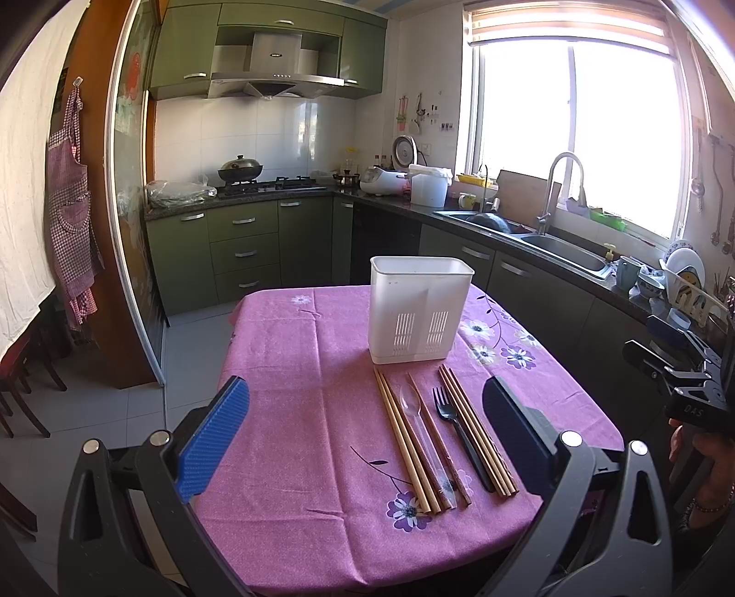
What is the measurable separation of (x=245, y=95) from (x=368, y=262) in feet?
5.47

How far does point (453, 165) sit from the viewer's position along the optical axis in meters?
1.61

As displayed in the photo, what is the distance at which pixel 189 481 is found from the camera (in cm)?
6.0

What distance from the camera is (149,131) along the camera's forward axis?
1.29 meters

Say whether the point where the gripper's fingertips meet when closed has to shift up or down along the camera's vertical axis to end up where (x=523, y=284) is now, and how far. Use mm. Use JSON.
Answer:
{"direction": "up", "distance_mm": 92}

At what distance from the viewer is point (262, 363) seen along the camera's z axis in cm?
41.9

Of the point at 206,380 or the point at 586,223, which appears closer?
the point at 586,223

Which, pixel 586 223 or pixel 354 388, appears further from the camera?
pixel 586 223

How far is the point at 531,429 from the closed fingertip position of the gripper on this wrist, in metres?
0.08

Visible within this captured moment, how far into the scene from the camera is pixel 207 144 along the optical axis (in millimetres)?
1655

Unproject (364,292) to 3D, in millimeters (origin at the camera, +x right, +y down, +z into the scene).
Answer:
(0, -20, 661)

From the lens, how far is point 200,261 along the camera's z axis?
5.153 feet

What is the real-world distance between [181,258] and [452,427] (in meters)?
1.76

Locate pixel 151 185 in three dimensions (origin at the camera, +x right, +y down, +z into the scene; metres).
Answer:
(-1.338, -0.723, 1.288)

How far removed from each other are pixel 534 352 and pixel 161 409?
1484 millimetres

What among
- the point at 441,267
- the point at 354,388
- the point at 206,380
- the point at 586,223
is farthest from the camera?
the point at 206,380

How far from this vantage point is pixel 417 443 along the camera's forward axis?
11.98 inches

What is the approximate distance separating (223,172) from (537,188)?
1.90m

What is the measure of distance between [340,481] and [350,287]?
1.567ft

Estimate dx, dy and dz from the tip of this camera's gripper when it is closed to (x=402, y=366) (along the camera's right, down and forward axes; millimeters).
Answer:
(60, 69, 306)

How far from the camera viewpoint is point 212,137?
1.65 meters

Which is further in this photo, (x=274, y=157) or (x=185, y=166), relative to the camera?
(x=274, y=157)

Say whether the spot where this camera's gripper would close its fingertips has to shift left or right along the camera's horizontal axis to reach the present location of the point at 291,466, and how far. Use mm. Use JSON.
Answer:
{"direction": "left", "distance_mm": 81}

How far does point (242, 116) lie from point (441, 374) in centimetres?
227.3

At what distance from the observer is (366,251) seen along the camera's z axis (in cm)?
168.1

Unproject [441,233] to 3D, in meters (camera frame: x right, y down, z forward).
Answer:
(0.325, -0.283, 1.143)

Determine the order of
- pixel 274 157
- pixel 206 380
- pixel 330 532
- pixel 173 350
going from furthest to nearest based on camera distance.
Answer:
pixel 274 157 → pixel 173 350 → pixel 206 380 → pixel 330 532
